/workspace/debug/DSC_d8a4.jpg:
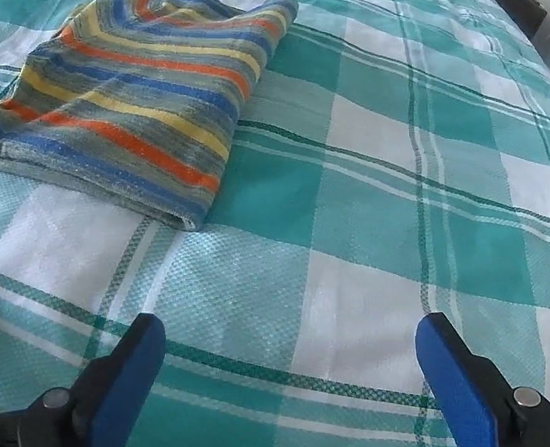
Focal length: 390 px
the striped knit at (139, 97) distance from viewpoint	9.3 inches.
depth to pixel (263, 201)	9.1 inches.
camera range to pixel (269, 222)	8.8 inches.
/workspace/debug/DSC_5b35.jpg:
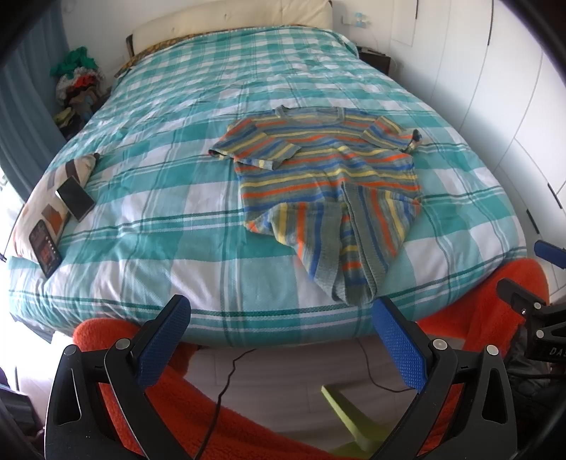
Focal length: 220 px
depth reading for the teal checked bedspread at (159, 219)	13.6 inches.
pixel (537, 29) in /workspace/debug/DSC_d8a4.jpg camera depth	50.4 inches.
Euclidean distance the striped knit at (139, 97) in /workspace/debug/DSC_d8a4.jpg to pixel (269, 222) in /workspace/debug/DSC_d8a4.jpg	4.8 inches.
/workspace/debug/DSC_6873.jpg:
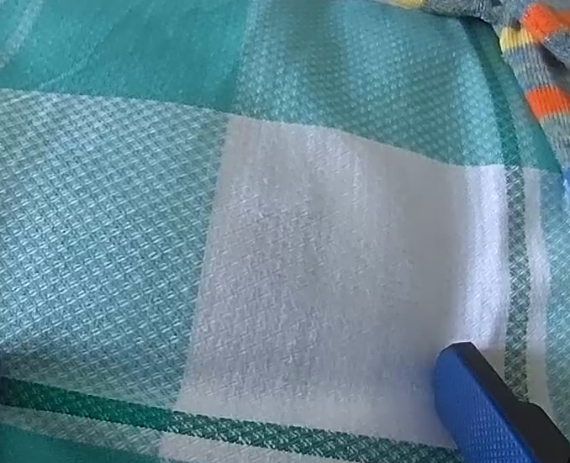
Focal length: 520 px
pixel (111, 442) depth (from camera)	3.2 inches.
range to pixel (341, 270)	4.0 inches.
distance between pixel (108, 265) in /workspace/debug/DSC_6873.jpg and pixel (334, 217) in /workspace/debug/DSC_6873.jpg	1.8 inches.
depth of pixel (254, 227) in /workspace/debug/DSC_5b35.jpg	12.5 inches.
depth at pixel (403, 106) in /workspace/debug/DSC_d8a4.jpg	13.0 inches.
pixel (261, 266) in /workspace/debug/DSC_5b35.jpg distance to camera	11.4 inches.
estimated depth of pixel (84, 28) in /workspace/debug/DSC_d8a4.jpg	11.0 inches.
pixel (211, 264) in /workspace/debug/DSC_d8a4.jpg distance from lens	7.8 inches.
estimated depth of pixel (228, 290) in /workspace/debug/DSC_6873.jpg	3.7 inches.
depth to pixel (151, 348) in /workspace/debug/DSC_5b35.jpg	2.6 inches.
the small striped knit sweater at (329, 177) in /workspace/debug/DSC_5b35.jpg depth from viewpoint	14.8 inches.
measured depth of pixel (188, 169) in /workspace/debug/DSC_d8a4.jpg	8.7 inches.
